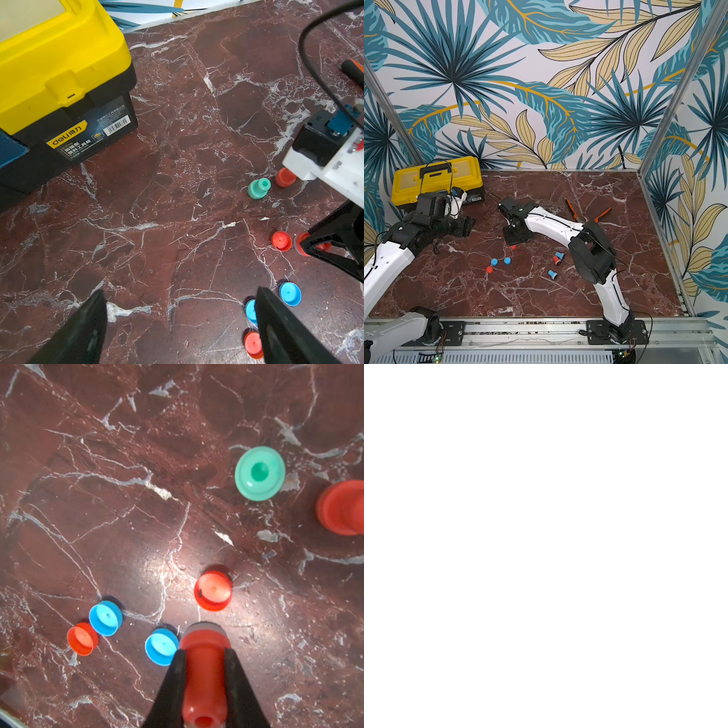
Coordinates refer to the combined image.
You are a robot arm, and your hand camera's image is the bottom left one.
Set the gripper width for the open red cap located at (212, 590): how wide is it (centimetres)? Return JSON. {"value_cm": 2.7}
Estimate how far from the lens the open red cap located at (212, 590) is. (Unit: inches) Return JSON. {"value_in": 5.6}
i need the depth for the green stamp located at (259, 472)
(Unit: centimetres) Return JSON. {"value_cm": 8.9}
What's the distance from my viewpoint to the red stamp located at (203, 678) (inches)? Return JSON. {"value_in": 3.0}
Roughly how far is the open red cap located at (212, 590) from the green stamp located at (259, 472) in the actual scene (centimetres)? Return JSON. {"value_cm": 8.1}
